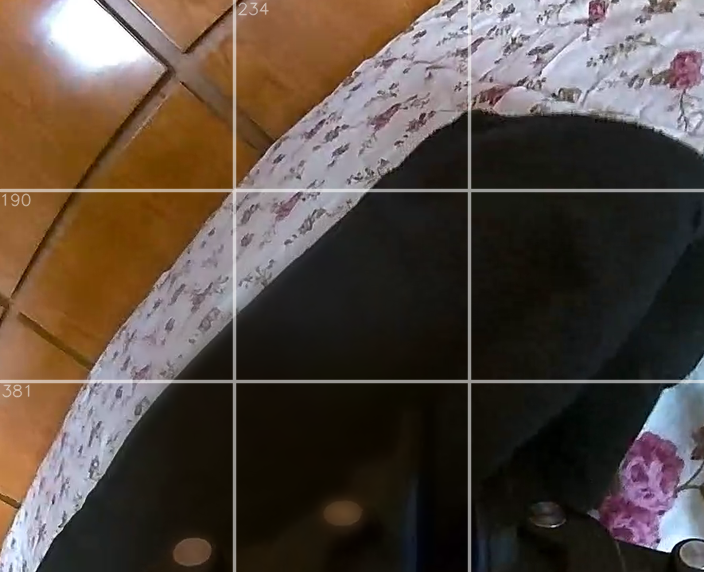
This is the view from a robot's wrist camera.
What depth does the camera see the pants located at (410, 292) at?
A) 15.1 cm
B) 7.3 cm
A)

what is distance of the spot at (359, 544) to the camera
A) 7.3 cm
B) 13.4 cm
A)

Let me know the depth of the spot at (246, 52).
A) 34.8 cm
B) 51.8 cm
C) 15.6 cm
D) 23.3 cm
B)

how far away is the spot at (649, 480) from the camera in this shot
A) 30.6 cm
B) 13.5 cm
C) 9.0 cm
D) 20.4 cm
C)

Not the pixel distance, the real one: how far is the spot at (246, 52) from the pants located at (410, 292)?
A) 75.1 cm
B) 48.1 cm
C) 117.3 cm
B)

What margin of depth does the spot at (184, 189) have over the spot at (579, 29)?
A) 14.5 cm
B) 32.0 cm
B)

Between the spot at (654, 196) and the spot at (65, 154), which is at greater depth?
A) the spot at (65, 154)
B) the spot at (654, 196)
A)

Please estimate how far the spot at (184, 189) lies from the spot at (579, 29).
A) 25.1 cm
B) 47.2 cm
B)

